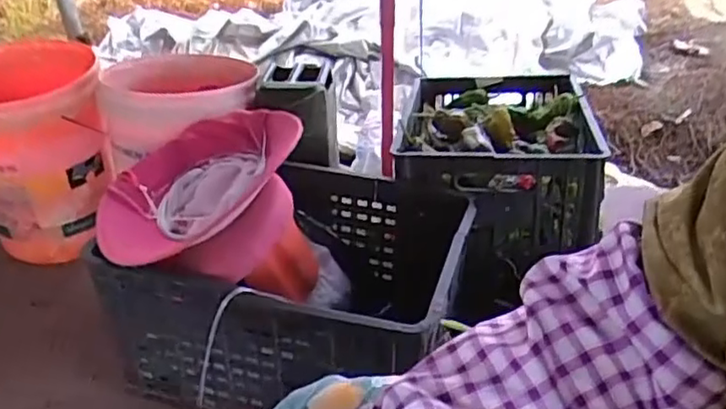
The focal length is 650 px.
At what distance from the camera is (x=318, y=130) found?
52.69 inches

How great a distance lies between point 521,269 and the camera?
118.5 centimetres

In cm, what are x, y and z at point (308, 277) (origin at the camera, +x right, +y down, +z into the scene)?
(-8.7, 11.7, 103.8)

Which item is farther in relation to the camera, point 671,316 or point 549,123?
point 549,123

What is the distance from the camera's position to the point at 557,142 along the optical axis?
1226 mm

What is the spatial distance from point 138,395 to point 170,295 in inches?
9.30

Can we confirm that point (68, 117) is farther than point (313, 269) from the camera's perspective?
Yes

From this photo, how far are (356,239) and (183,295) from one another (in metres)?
0.391

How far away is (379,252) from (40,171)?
0.671 m

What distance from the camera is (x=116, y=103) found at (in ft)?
3.716

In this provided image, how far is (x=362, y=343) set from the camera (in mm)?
871

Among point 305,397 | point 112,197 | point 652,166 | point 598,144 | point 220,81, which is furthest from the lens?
point 652,166

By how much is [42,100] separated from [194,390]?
2.002 feet

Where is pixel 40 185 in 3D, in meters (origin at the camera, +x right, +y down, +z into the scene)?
(-0.624, -0.037, 1.261)

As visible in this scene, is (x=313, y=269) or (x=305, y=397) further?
(x=313, y=269)

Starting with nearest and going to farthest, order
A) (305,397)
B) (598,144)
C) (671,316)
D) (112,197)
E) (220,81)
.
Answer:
(671,316)
(305,397)
(112,197)
(598,144)
(220,81)

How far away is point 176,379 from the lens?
0.978 m

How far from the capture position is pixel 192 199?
1.033 metres

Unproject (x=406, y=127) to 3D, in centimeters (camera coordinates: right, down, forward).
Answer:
(8.7, -15.5, 130.2)

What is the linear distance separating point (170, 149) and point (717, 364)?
94.4cm

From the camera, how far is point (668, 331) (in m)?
0.332

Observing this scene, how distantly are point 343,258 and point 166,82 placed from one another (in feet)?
2.221

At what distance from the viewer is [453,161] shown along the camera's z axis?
110.9cm
